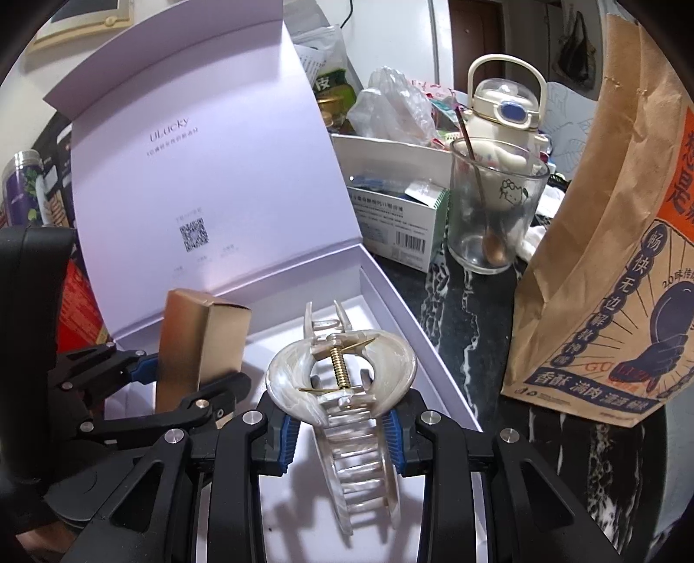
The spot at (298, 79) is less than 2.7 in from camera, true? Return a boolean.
False
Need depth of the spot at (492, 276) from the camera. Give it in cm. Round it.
23
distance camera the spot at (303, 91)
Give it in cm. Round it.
15
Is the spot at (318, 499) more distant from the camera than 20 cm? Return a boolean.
False
